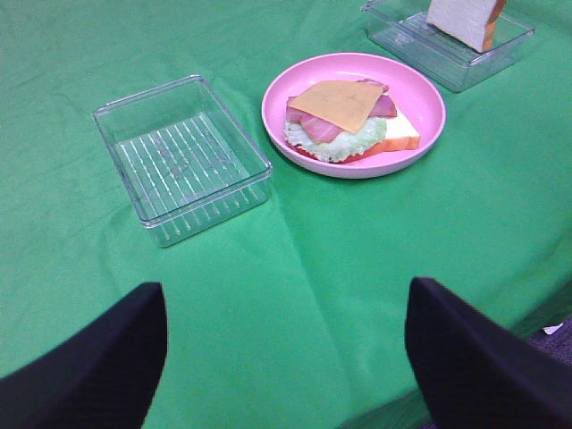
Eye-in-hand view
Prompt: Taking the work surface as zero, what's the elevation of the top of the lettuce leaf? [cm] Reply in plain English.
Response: Measured up from the work surface, the highest point of the lettuce leaf is at 2.8 cm.

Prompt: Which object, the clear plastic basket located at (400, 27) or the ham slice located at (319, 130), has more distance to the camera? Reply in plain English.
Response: Of the clear plastic basket located at (400, 27) and the ham slice located at (319, 130), the more remote from the camera is the clear plastic basket.

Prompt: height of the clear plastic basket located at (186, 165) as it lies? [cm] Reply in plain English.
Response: As it sits, the clear plastic basket located at (186, 165) is 4.8 cm tall.

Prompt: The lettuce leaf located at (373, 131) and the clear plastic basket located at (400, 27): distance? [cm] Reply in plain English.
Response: Going straight from the lettuce leaf located at (373, 131) to the clear plastic basket located at (400, 27) covers 19.7 cm.

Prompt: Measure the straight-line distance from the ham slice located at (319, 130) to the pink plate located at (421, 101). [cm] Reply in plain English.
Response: Going straight from the ham slice located at (319, 130) to the pink plate located at (421, 101) covers 14.4 cm.

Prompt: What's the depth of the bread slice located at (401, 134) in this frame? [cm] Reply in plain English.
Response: The camera sees the bread slice located at (401, 134) at a depth of 49.0 cm.

